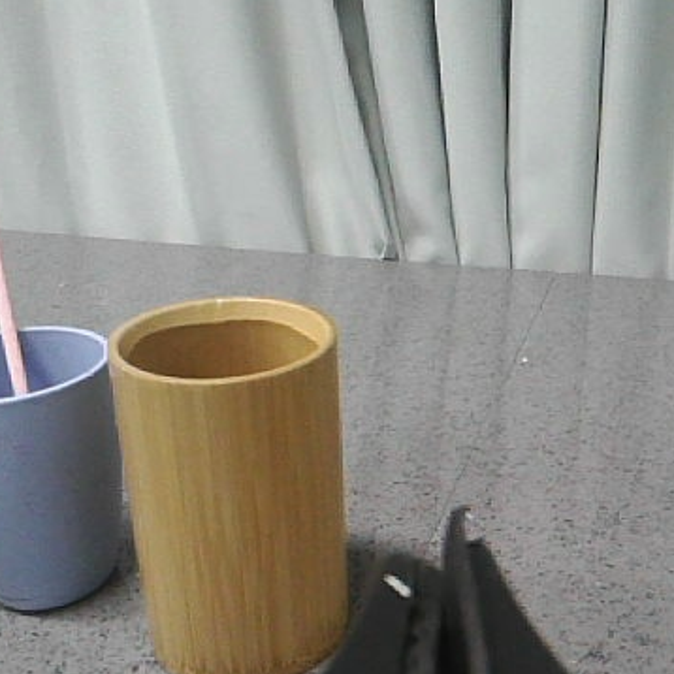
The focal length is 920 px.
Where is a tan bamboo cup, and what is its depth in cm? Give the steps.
Position in the image: (223, 381)
Edges: (131, 498), (342, 488)
Size in the image = sqrt((342 - 131)^2 + (498 - 488)^2) = 211 px
Actual size ≈ 7.7 cm
Distance from the camera = focal length * actual size / size in the image = 920 * 7.7 / 211 = 33.6 cm
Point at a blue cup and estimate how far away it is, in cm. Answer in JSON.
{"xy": [25, 465], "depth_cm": 36.0}
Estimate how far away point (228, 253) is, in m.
0.884
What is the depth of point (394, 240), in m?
0.854
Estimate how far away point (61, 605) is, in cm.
39.9
